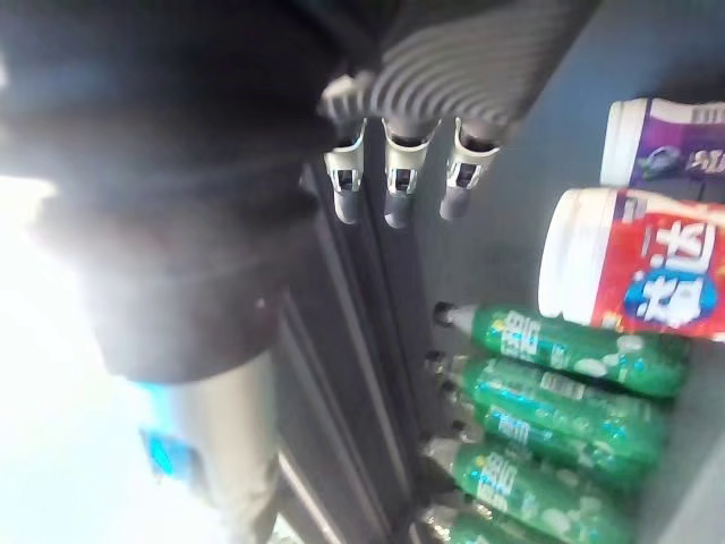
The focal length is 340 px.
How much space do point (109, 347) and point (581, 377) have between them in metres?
0.364

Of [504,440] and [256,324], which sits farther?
[504,440]

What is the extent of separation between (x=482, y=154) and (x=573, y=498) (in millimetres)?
324

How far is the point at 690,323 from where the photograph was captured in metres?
0.154

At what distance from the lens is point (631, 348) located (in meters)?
0.285

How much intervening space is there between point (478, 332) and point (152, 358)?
357mm

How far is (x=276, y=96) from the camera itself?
5.0 centimetres

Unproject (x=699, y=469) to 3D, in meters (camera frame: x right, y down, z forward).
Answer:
(0.217, 0.116, 0.211)

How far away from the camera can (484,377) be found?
0.355 meters

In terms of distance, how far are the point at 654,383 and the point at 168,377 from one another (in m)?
0.352

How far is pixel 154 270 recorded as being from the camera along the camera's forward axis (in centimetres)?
5.3

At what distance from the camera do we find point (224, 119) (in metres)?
0.046

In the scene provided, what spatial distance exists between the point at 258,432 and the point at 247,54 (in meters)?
0.070

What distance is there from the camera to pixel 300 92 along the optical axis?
52 millimetres

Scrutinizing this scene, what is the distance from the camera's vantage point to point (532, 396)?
1.050 ft

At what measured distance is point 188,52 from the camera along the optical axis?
42 mm

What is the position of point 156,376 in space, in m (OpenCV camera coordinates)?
(-0.036, 0.017, 0.064)

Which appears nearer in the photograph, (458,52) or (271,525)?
(458,52)

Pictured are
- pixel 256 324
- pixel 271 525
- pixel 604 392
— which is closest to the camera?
pixel 256 324

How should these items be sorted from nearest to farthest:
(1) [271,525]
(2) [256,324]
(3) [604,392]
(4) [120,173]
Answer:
1. (4) [120,173]
2. (2) [256,324]
3. (1) [271,525]
4. (3) [604,392]

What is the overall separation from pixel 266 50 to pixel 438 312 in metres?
0.408

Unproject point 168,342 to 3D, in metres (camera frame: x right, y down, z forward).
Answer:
(-0.033, 0.010, 0.061)

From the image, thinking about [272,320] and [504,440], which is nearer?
[272,320]
